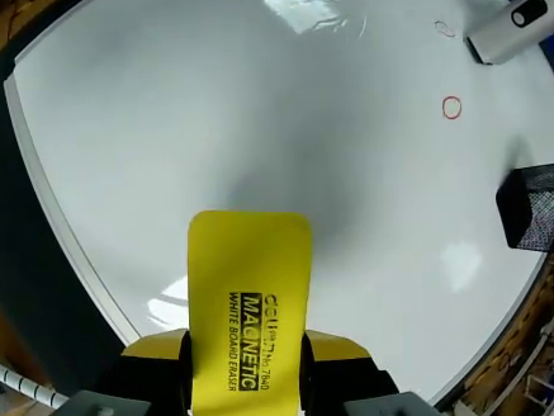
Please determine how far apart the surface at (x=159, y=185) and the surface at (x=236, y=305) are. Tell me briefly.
roughly 12 centimeters

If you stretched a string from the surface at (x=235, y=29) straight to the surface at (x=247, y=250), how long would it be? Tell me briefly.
About 19 centimeters, straight-line.

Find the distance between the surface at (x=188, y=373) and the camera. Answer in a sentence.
It's 8 centimeters away.

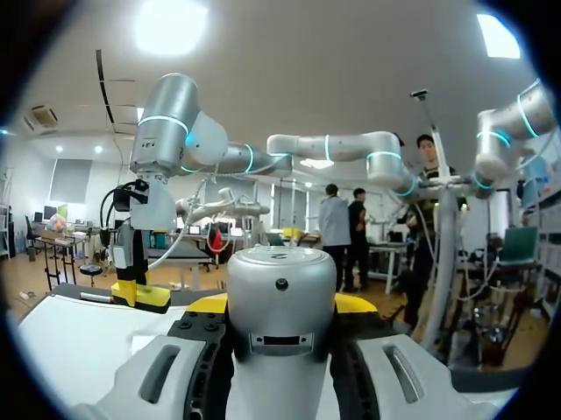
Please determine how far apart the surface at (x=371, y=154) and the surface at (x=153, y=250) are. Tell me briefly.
roughly 157 centimeters

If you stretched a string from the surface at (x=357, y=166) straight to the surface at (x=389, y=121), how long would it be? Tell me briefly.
About 170 centimeters, straight-line.

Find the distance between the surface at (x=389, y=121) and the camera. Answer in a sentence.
It's 227 centimeters away.

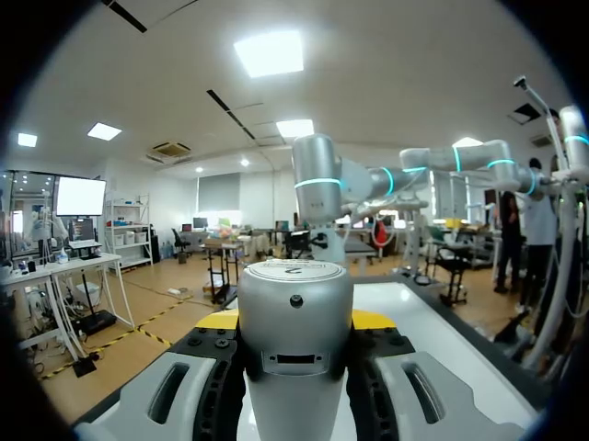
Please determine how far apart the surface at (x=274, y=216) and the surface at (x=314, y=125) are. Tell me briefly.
roughly 255 centimeters

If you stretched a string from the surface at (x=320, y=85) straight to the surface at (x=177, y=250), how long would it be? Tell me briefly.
About 522 centimeters, straight-line.

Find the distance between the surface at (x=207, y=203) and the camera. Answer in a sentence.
It's 511 centimeters away.

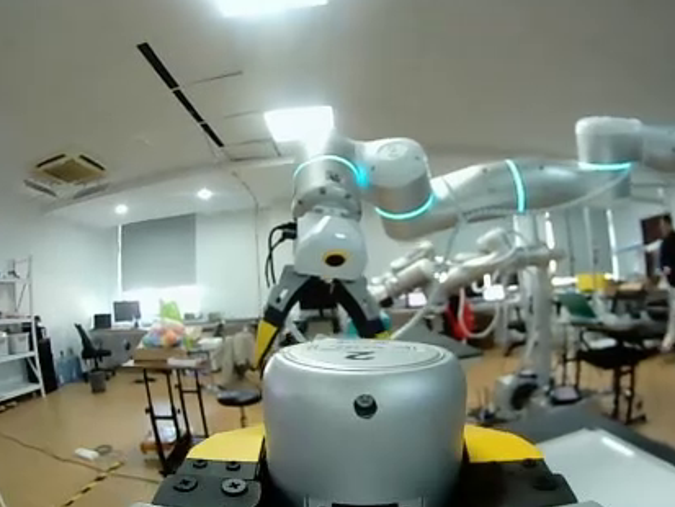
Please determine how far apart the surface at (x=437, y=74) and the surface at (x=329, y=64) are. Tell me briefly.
roughly 84 centimeters

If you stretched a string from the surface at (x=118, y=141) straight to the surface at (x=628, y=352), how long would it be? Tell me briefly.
About 459 centimeters, straight-line.

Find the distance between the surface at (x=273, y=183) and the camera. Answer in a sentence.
It's 440 centimeters away.

